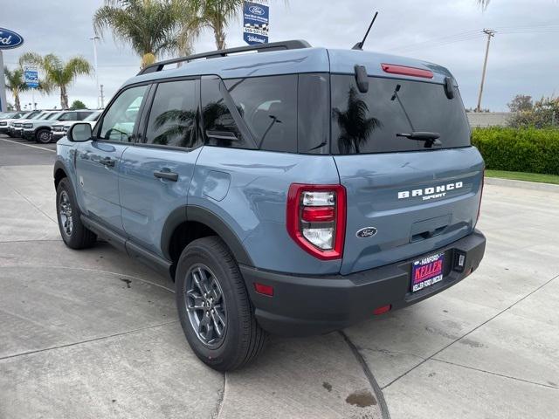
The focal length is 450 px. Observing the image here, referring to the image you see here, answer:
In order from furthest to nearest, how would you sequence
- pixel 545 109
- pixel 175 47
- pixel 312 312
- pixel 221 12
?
1. pixel 545 109
2. pixel 175 47
3. pixel 221 12
4. pixel 312 312

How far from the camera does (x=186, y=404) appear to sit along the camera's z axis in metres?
2.53

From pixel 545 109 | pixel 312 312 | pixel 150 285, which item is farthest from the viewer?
pixel 545 109

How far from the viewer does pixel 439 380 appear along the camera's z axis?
9.32 feet

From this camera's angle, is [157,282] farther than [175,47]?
No

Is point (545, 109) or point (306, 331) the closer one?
point (306, 331)

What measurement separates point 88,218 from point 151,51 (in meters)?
15.6

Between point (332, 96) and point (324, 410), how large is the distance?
5.60 feet

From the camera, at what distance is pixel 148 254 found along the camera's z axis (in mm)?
3449

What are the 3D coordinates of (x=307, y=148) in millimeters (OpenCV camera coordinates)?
(139, -307, 2297)

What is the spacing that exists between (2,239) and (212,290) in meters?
3.87

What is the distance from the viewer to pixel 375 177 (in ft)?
7.69

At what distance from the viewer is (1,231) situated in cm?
575

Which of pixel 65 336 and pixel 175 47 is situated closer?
pixel 65 336

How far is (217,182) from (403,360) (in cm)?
174

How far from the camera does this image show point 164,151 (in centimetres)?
316

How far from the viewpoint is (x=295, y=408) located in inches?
99.4

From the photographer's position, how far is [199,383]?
8.95 feet

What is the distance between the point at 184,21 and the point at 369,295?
12901 mm

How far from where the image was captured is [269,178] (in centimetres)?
233

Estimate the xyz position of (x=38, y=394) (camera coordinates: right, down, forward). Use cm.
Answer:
(-135, 104, 256)

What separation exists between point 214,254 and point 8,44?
123 feet

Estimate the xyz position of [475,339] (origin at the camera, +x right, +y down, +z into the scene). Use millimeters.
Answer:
(1461, 966, 3389)
